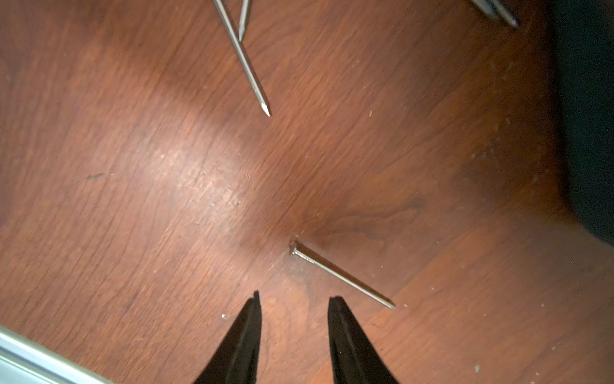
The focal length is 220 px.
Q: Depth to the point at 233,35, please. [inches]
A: Approx. 3.5 in.
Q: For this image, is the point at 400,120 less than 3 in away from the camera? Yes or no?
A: No.
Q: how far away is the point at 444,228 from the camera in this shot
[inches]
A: Approx. 4.7 in.
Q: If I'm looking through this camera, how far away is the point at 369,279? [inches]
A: Approx. 5.0 in.
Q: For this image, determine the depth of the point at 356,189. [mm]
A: Approx. 111 mm.
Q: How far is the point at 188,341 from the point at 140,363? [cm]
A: Approx. 3.6 cm.
